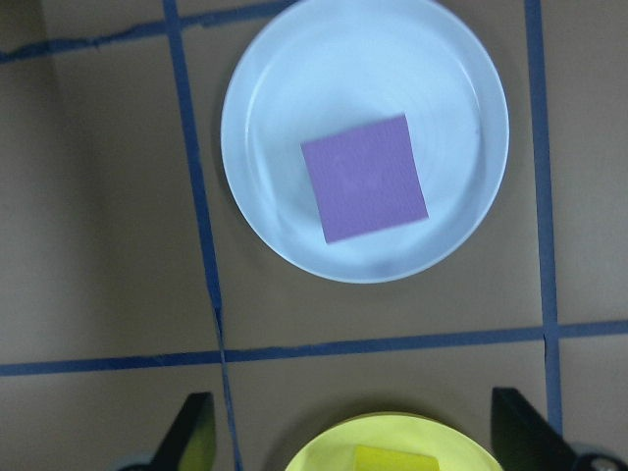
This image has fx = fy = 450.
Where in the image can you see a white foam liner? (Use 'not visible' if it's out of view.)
not visible
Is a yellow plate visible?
Yep.
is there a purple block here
Yep.
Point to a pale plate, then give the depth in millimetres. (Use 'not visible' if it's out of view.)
column 274, row 88, 316 millimeters
